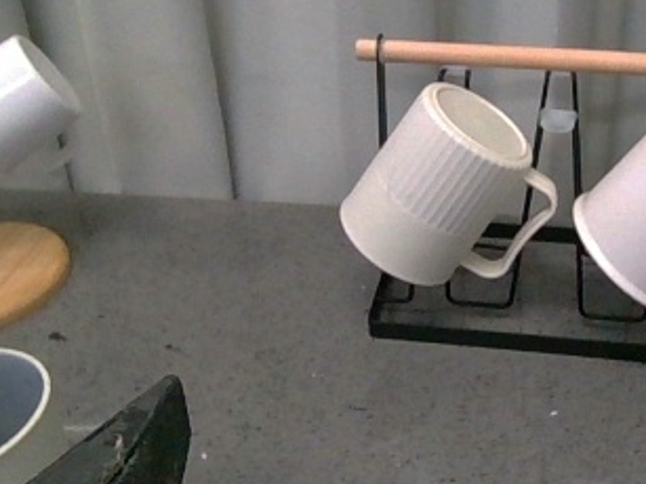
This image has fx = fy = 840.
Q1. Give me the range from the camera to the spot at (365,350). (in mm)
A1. Approximately 540 millimetres.

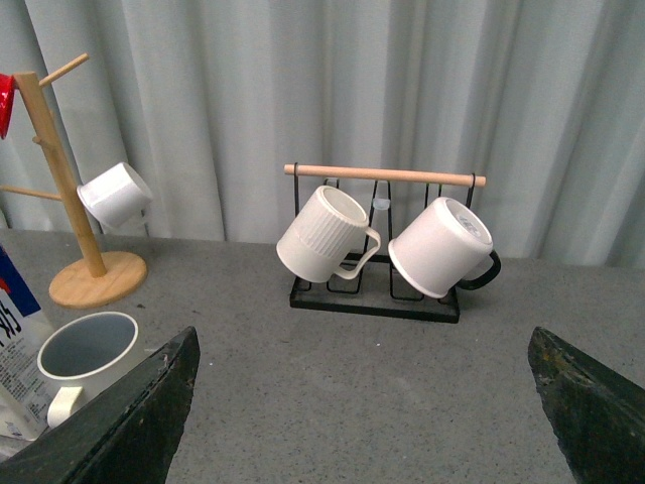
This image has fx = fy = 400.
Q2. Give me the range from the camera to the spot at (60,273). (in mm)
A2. Approximately 599 millimetres.

